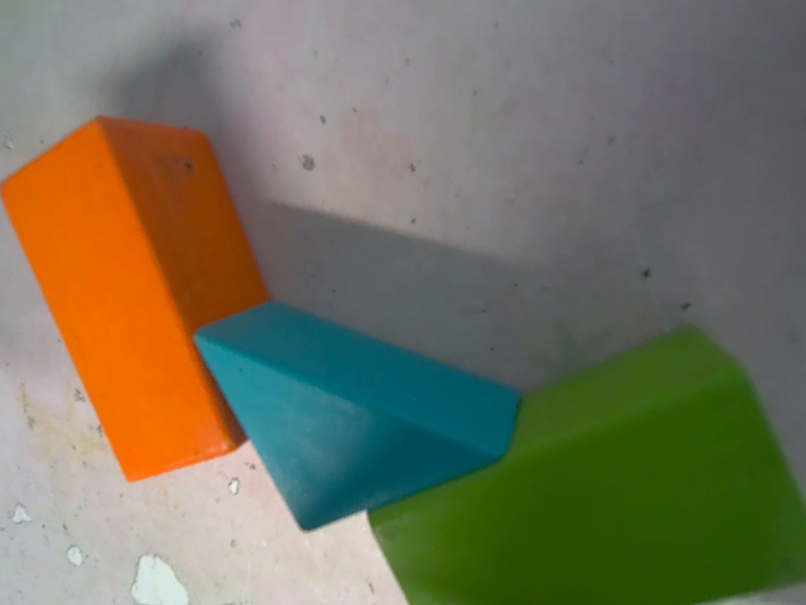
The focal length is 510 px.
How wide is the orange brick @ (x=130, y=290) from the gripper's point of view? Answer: 4.2 cm.
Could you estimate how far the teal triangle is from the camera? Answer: 8.7 cm.
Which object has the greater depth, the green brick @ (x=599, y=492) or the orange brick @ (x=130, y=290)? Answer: The orange brick.
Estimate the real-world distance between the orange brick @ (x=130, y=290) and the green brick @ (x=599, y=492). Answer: 8.8 cm.
